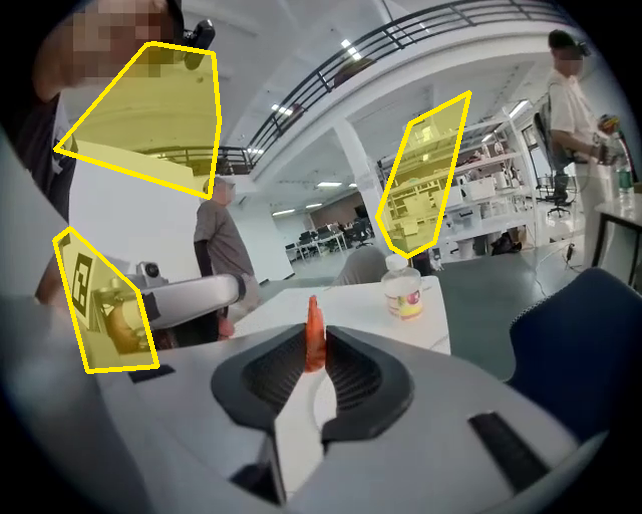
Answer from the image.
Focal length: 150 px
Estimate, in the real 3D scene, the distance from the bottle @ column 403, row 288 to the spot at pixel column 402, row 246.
Roughly 1.8 metres
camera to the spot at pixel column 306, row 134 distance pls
Roughly 2.1 metres
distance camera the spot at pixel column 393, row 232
Roughly 1.8 metres
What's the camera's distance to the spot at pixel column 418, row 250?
Roughly 1.7 metres
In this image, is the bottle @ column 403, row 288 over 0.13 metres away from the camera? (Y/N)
Y
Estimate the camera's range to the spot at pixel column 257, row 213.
Roughly 4.7 metres
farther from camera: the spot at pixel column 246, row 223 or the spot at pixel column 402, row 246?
The spot at pixel column 246, row 223
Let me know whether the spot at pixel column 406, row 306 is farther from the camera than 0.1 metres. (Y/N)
Y
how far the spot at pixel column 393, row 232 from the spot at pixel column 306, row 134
Roughly 2.1 metres
